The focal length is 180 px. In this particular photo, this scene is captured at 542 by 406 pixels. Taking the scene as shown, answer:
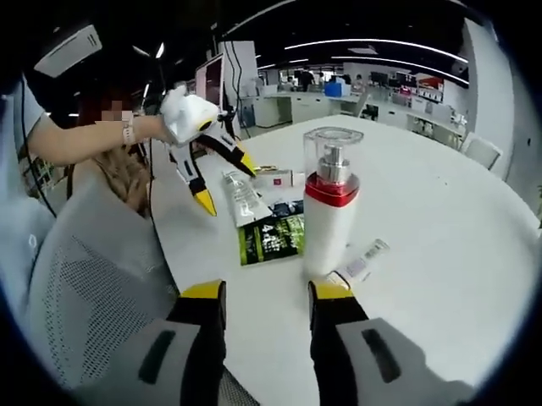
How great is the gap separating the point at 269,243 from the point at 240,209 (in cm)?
8.4

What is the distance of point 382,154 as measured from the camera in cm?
46.6

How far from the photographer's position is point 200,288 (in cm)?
8.9

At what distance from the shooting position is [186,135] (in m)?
0.221

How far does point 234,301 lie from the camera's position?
186 millimetres

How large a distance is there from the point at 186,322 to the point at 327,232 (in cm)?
12.0

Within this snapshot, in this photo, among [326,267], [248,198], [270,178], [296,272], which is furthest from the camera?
[270,178]

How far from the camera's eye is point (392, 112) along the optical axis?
158.0 cm

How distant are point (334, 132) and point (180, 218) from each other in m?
0.317

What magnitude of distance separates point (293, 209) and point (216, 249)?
0.464ft

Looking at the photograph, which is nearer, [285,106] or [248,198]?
[248,198]

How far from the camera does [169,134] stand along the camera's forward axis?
22.5 centimetres

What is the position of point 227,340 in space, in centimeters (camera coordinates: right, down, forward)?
(-4.5, 14.8, 14.7)

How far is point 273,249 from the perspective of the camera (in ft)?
0.791

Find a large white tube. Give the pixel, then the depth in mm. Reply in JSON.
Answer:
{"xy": [240, 199], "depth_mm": 318}

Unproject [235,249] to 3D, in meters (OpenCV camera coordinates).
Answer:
(-0.048, 0.068, 0.252)

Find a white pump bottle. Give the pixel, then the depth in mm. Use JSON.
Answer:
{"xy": [332, 203], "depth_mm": 123}

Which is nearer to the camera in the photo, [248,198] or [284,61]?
[248,198]

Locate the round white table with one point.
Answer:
(457, 220)

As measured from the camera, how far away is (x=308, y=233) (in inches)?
6.25
